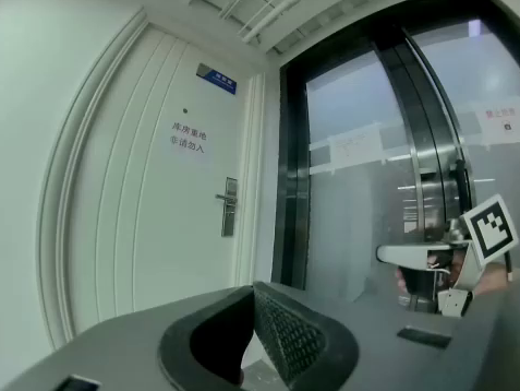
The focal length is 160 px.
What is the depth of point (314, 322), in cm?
6.1
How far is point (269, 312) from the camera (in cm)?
8.5
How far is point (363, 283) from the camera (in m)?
0.768
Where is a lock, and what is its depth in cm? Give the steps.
Pixel: (228, 206)
Endpoints: (226, 177), (226, 236)
Size in the image = 236 - 177 = 59 px
Physical size ~ 34.4 cm
Depth = focal length * physical size / size in the image = 160 * 34.4 / 59 = 93.3 cm
